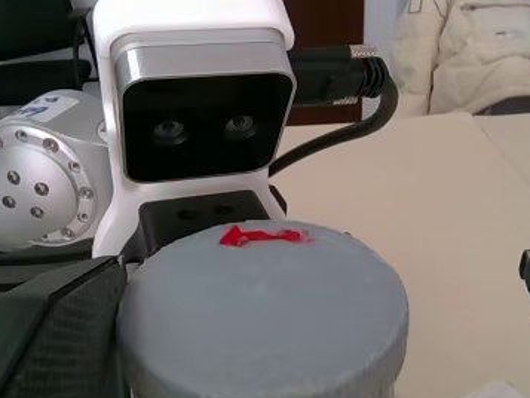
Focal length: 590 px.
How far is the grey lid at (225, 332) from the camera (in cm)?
9.0
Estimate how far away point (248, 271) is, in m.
0.10
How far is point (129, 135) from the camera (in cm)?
14.1
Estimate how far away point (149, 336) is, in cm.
8.8
